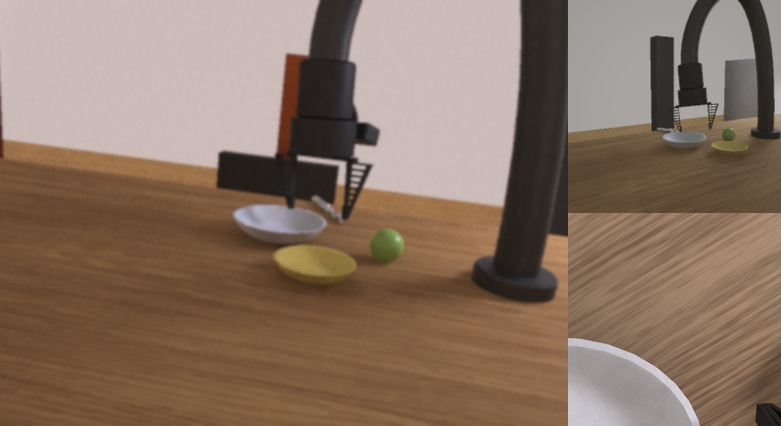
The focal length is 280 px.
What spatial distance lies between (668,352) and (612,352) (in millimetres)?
39

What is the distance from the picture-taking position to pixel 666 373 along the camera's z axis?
0.140m

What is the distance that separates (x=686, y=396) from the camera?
0.147 metres

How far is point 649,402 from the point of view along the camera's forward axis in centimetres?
13.4

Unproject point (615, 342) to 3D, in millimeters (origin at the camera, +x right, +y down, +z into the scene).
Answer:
(-27, 11, 129)

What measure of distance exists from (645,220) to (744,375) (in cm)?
9.0

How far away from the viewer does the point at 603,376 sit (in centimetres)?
12.8

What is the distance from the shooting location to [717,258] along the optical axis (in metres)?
0.126

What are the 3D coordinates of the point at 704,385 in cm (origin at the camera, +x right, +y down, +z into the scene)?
(1.5, 3.3, 14.6)

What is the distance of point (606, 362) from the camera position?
120 millimetres

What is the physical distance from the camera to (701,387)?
147 mm

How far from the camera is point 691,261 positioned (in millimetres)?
124

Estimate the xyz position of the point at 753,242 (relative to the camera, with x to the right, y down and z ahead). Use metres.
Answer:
(0.034, -0.033, 0.127)

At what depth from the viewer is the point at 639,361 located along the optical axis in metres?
0.106
